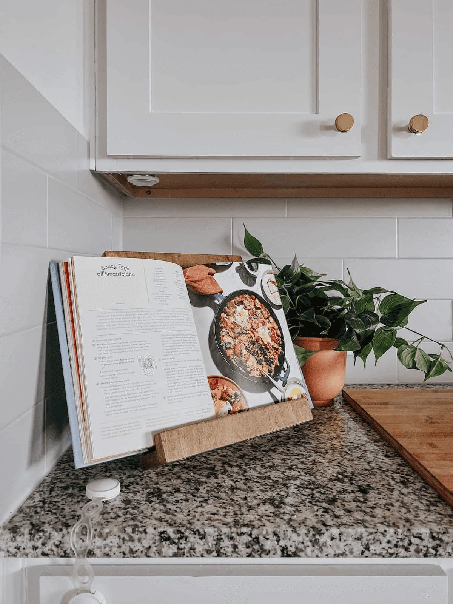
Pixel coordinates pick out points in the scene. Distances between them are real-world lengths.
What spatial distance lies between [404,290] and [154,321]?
2.74ft

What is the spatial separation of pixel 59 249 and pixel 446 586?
0.72 m

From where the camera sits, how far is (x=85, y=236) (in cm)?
88

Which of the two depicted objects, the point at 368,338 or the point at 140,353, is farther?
the point at 368,338

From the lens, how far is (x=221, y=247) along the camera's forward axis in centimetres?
126

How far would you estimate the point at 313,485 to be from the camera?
0.66 m

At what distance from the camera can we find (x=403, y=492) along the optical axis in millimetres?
635

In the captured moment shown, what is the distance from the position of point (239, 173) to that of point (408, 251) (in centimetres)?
60

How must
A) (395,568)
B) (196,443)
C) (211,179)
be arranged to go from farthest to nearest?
1. (211,179)
2. (196,443)
3. (395,568)

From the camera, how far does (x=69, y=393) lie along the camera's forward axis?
2.06ft

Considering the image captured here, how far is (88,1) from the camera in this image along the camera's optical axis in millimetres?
889

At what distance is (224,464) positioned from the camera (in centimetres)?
74

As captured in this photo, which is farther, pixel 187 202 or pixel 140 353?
pixel 187 202

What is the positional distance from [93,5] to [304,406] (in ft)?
2.93

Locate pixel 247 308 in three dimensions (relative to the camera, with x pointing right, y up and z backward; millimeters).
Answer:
(41, -13, -878)

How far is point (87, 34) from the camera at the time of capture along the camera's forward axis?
0.89 metres

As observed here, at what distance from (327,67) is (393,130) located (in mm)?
187

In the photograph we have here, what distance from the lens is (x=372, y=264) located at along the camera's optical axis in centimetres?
128

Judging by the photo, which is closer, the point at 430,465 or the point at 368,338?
the point at 430,465

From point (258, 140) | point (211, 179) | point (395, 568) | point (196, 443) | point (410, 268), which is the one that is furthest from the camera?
point (410, 268)

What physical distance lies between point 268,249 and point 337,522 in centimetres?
83

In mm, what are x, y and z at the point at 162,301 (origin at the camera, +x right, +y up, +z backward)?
(-109, 1, -767)

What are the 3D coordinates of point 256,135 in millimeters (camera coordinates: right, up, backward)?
(61, 338, -905)
